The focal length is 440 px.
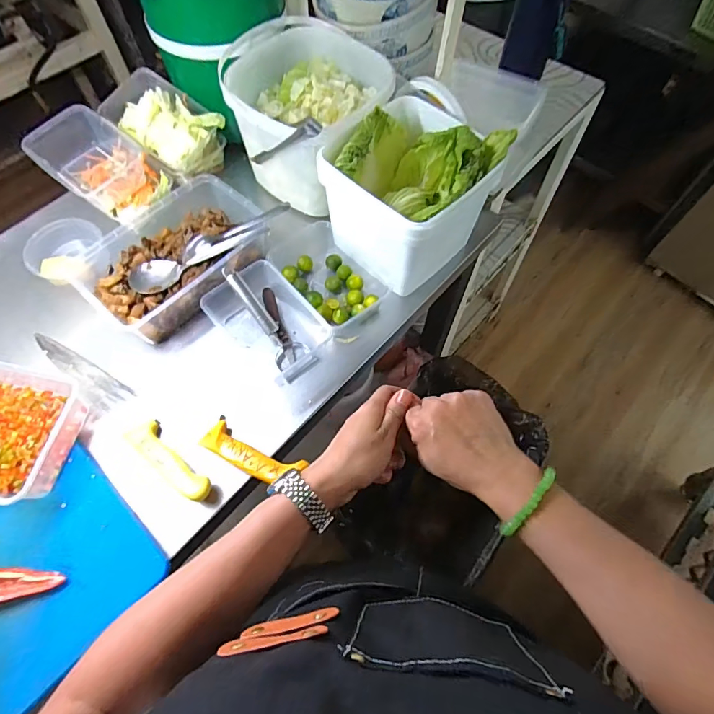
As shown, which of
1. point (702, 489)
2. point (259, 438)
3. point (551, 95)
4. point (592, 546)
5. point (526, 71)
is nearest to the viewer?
point (592, 546)

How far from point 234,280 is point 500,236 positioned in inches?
32.06

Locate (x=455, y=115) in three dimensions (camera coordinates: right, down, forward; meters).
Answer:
(0.137, -0.337, 0.607)

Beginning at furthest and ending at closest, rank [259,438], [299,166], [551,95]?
[551,95]
[299,166]
[259,438]

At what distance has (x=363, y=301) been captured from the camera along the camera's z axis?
639mm

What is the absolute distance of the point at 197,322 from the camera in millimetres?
652

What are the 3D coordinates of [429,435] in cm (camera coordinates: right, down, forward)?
(6.3, 6.9, 38.0)

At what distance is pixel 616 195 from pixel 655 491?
1070 millimetres

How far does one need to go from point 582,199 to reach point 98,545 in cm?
193.6

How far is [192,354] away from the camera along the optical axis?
0.641 m

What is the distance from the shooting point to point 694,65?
4.112 ft

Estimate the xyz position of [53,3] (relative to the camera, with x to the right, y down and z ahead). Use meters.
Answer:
(-1.132, -1.321, 1.625)

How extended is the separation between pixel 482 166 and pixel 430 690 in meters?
0.540

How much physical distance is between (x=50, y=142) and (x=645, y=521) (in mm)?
1578

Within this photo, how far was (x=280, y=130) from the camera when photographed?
59.0 centimetres

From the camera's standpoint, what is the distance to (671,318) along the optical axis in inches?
61.09

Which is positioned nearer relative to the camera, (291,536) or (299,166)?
(291,536)

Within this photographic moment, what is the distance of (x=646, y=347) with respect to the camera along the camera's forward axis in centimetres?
154.4

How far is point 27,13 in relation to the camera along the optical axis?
56.02 inches

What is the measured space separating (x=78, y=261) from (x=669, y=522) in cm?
147.2

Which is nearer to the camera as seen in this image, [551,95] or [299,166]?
[299,166]

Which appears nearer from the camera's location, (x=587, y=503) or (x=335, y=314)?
(x=335, y=314)

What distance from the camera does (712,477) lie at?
115.1 centimetres
